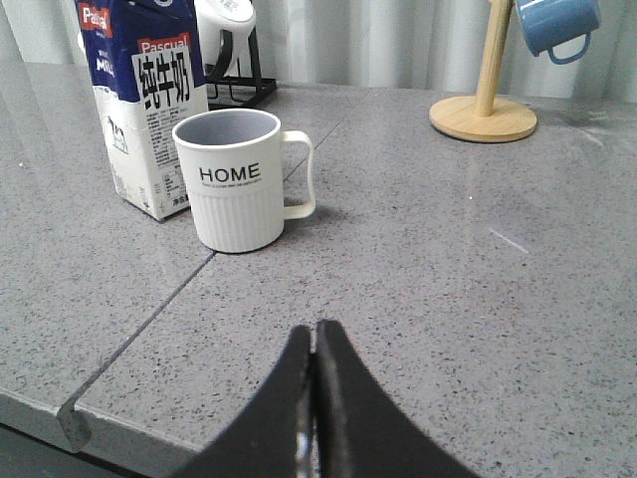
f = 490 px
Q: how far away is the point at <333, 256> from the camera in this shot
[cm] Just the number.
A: 39.2
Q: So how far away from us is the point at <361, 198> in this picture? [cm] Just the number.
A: 46.9
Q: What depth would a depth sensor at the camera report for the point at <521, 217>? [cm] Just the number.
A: 42.8
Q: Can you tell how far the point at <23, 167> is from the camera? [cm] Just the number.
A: 56.2
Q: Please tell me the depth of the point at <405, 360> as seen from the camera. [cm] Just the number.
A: 29.9
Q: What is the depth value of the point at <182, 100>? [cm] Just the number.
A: 41.4
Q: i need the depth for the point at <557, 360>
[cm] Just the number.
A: 29.4
